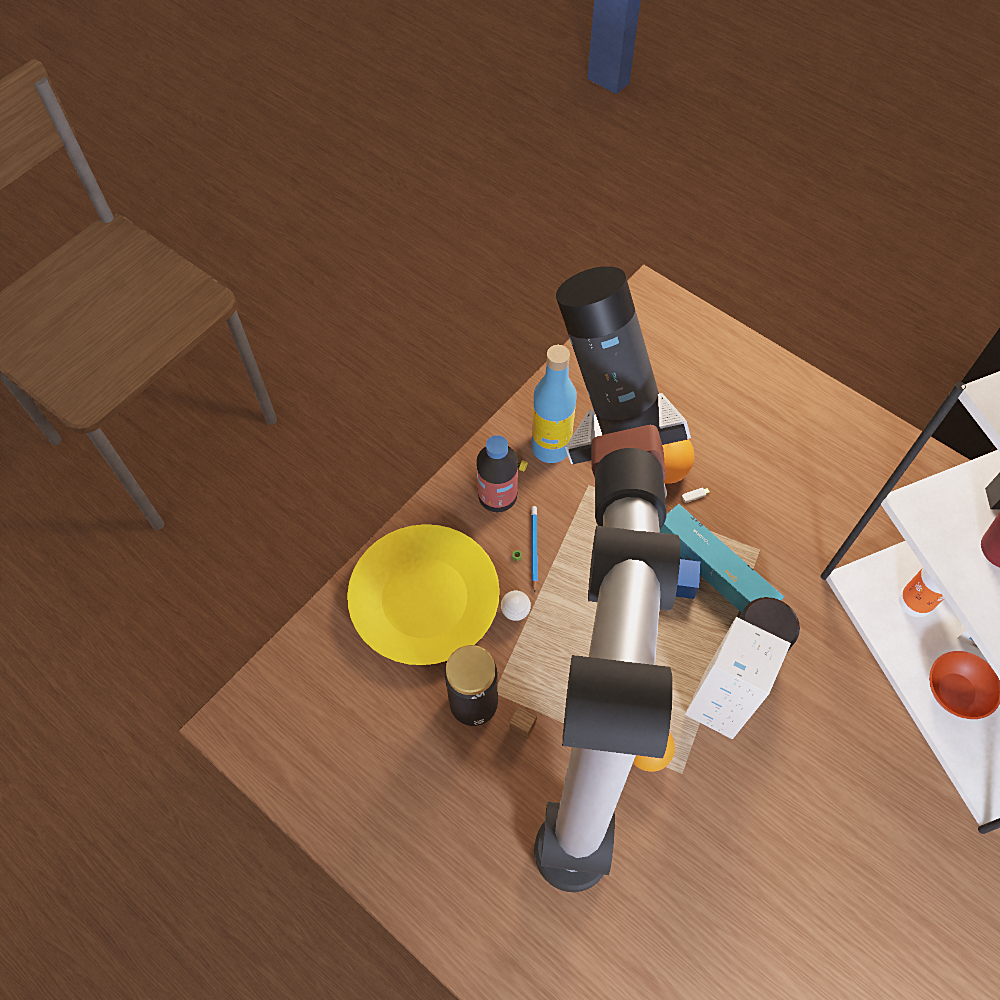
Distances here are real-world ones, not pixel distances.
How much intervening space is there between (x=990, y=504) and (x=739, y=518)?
0.353m

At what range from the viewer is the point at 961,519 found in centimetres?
114.0

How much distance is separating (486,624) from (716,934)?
472 mm

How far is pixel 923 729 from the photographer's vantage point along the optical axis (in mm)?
1253

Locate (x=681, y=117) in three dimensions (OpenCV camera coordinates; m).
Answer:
(0.558, -1.175, 2.970)

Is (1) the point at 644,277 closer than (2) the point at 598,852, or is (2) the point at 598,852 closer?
(2) the point at 598,852

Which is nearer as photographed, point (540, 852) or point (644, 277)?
point (540, 852)

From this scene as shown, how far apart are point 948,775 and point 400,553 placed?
77.9 cm

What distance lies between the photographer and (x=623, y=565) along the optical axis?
0.863 meters

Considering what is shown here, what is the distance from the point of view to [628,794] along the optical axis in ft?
4.020

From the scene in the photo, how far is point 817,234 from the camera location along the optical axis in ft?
8.991

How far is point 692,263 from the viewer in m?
2.691

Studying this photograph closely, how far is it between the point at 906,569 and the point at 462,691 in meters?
0.663

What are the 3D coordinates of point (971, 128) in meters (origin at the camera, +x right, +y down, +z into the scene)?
(1.435, -1.131, 2.942)

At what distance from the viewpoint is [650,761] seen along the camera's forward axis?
47.14 inches

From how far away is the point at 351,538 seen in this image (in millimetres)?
2290

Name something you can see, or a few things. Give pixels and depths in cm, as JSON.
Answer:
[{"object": "bowl", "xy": [965, 685], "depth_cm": 127.2}, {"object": "bottle", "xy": [610, 349], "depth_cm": 101.9}]

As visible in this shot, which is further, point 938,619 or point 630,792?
point 938,619
